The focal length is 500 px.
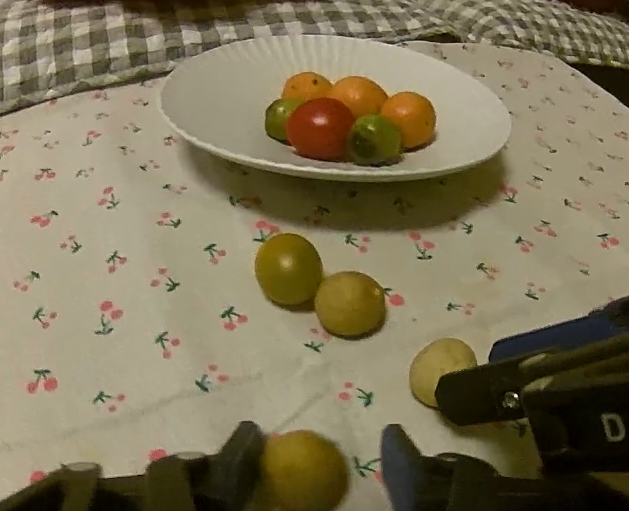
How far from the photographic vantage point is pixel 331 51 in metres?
0.361

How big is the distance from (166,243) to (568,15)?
637mm

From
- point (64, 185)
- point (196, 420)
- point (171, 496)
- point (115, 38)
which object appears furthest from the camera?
point (115, 38)

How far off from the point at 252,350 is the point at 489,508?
12.7cm

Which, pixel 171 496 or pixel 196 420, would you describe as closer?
pixel 171 496

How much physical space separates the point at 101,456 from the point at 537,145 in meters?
0.346

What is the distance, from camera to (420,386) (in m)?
0.170

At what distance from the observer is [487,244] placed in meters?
0.246

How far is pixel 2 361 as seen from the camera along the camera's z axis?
0.177 meters

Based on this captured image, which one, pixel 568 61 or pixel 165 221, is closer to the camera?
pixel 165 221

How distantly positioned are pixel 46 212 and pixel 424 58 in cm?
28.2

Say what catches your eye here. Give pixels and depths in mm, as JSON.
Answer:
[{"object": "white ribbed plate", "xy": [222, 105], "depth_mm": 300}, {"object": "small round yellow-green fruit", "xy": [305, 473], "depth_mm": 135}, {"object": "olive-green fruit", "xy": [289, 269], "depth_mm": 198}]

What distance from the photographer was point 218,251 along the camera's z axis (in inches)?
9.03

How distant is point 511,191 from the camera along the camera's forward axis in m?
0.288

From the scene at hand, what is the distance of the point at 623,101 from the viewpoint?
640mm

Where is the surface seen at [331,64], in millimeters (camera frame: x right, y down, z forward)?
(12, -146, 356)

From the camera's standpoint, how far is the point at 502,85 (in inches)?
16.80

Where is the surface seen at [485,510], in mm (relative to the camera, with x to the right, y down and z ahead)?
(30, 43, 73)
